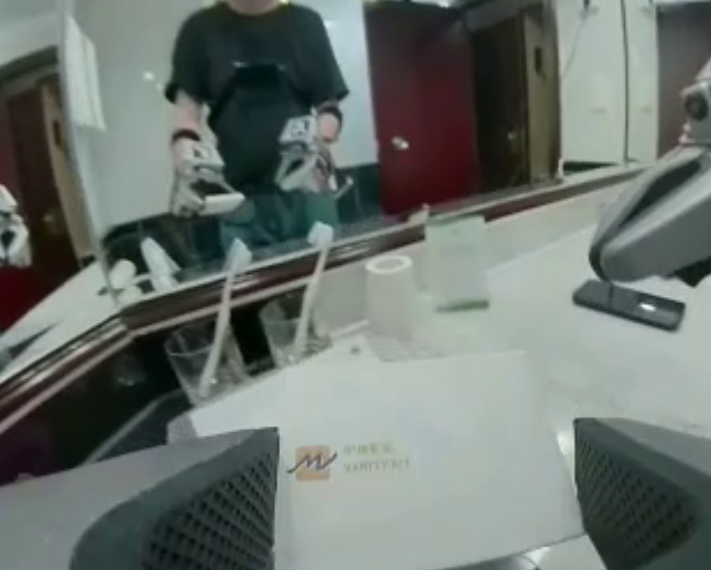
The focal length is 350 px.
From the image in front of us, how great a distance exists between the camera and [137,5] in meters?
1.207

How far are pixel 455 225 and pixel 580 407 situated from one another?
0.312 metres

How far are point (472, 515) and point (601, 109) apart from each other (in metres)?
1.793

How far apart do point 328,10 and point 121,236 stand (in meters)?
1.597

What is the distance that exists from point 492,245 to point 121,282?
1335mm

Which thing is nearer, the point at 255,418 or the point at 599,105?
the point at 255,418

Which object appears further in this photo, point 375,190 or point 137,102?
point 375,190

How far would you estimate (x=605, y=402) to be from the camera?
291mm

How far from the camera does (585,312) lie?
44.2 centimetres

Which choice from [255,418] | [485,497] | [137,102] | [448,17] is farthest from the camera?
[448,17]

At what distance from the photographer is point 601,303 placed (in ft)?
1.440

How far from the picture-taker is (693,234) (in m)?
0.113

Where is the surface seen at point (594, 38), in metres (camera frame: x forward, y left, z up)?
(1.103, -1.036, 1.119)

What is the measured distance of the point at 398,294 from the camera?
46.7 centimetres

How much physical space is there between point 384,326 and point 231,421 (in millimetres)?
241

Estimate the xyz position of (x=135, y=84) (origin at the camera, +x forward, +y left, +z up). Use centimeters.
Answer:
(133.8, 102.5, 86.2)

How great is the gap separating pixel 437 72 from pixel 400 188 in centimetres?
77.5

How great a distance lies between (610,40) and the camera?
104.4 centimetres

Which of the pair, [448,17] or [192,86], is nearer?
[192,86]

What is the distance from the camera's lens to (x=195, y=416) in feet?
1.009

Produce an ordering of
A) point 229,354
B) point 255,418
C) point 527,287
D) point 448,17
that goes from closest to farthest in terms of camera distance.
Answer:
point 255,418, point 229,354, point 527,287, point 448,17

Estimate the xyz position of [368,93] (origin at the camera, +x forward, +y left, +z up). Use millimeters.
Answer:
(1848, -44, 1105)

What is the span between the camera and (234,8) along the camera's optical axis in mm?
853
